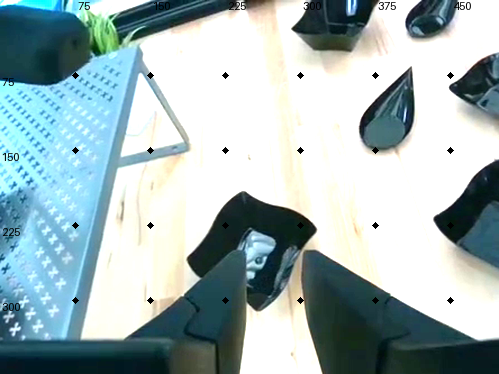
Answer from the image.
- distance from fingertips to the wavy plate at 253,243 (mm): 226
